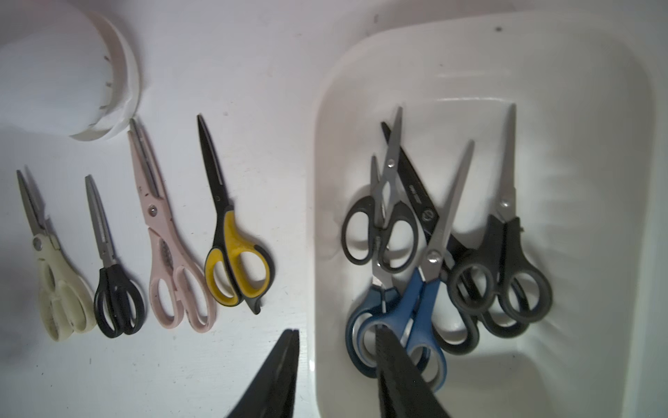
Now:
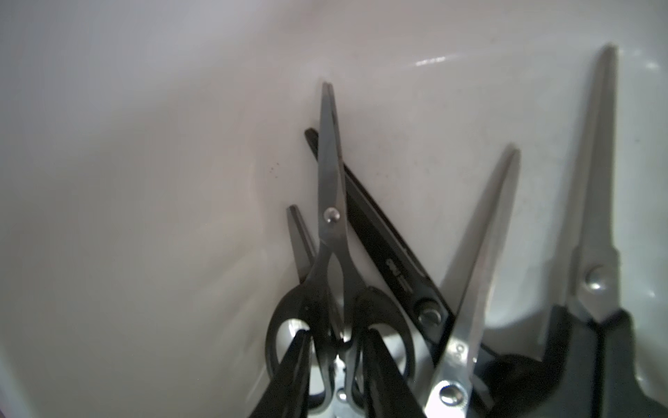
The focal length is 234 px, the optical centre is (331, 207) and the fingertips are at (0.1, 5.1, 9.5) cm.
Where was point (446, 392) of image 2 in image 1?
[431, 254]
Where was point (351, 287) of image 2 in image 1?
[394, 196]
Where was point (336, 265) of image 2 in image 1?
[388, 187]
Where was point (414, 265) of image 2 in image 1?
[422, 190]
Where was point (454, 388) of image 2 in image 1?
[436, 252]
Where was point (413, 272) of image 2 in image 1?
[422, 193]
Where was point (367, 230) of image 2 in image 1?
[403, 172]
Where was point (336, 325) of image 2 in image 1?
[384, 215]
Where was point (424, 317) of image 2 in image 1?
[424, 215]
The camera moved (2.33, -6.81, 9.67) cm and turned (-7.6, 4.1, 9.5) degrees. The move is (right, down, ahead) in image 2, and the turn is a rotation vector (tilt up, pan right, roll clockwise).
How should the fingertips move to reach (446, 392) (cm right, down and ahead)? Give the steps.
Same point in image 1: (431, 254)
Lens distortion: small
Corrected for the turn = (431, 254) rotated by (7.6, -4.1, -9.5) degrees = (414, 207)
Shift in y = 207 - 392 = -185 px
Pixels from centre = 207 - 207 = 0 px
Depth = (focal length * move down - pixels from centre * move ahead) / shift = (234 * (-6.81) - 0 * 9.67) / (-185) = (-1593.54 - 0) / (-185) = -1593.54 / (-185) = 8.6 cm
Right of the camera: about 4.2 cm
Down from the camera: about 6.3 cm
From the fingertips = (right, down, depth) - fingertips = (4.2, 6.3, 8.6) - (0.1, 5.1, 9.5) = (4.1, 1.2, -0.9) cm
Between the fingers? maybe
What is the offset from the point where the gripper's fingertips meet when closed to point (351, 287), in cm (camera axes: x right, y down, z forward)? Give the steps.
Same point in image 1: (394, 196)
Lens distortion: small
Corrected for the turn = (394, 196) rotated by (7.6, -4.1, -9.5) degrees = (372, 156)
Shift in y = 156 - 287 = -131 px
Pixels from centre = 156 - 207 = -51 px
Depth = (focal length * move down - pixels from centre * move ahead) / shift = (234 * (-6.81) - (-51) * 9.67) / (-131) = (-1593.54 - (-493.17)) / (-131) = -1100.37 / (-131) = 8.4 cm
Right of the camera: about 0.7 cm
Down from the camera: about 2.7 cm
From the fingertips = (right, down, depth) - fingertips = (0.7, 2.7, 8.4) - (0.1, 5.1, 9.5) = (0.6, -2.4, -1.1) cm
Between the fingers? no
